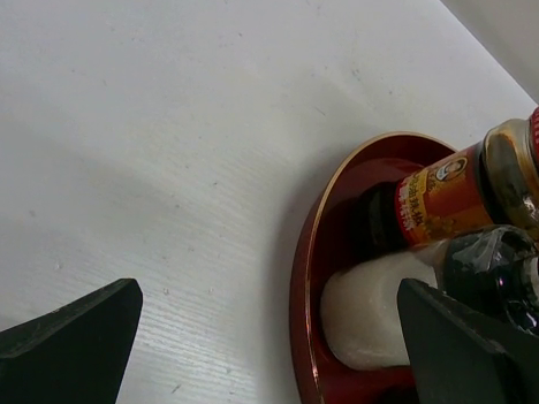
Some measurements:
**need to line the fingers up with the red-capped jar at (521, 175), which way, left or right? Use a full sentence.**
From the hand's current position, the red-capped jar at (521, 175) is to the right.

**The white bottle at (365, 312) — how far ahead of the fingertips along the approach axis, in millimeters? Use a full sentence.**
Along the gripper's pointing direction, the white bottle at (365, 312) lies ahead of the fingertips by 39 millimeters.

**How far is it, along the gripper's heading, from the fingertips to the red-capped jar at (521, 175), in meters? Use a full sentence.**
Looking down the gripper's axis, the fingertips are behind the red-capped jar at (521, 175) by 0.073 meters.

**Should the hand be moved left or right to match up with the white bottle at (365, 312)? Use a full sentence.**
In this image, the white bottle at (365, 312) sits on the gripper's right.

